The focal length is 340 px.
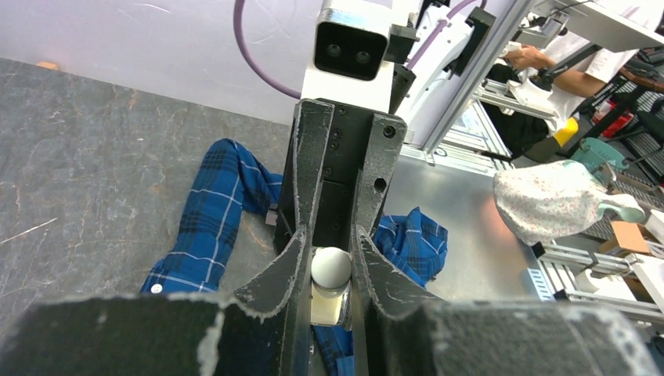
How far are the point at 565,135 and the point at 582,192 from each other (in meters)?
2.46

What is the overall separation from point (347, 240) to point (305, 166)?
0.06 metres

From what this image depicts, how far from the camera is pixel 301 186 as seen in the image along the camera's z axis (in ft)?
0.63

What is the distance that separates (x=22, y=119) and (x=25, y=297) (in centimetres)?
34.2

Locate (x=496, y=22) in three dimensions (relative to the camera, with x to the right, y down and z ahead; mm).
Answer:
(312, -326, 657)

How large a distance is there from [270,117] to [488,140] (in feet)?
2.21

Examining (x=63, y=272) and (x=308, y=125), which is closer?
(x=308, y=125)

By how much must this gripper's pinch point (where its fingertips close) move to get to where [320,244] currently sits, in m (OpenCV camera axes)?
(-0.009, 0.018, 0.074)

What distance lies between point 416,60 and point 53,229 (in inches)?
21.14

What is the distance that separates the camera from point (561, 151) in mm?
2900

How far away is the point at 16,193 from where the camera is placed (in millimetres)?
485

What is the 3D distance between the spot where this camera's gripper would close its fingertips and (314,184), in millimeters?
50

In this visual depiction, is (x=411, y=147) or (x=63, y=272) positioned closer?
(x=63, y=272)

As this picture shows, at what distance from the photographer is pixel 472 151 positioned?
0.97m

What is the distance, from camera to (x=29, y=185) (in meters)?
0.50

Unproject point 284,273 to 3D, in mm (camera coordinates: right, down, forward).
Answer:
(-14, 23, 91)

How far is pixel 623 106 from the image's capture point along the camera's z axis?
316.4 centimetres

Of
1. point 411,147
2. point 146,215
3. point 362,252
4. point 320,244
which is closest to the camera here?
point 362,252

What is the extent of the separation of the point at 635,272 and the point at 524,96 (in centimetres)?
75.9

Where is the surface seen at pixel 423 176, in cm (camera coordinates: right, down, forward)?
(20.7, -3.0, 81.9)

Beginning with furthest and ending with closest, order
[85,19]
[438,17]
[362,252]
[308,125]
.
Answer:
[85,19] > [438,17] > [308,125] > [362,252]

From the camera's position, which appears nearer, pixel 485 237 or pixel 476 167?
pixel 485 237

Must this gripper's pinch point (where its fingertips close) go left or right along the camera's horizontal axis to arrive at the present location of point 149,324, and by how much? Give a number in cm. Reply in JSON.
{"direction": "left", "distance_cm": 1.7}

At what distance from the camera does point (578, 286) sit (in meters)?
0.73

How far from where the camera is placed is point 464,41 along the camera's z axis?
42.1cm

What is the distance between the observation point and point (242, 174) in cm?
57.7

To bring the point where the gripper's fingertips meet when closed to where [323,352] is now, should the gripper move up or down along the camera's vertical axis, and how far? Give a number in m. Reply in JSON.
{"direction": "down", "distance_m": 0.206}
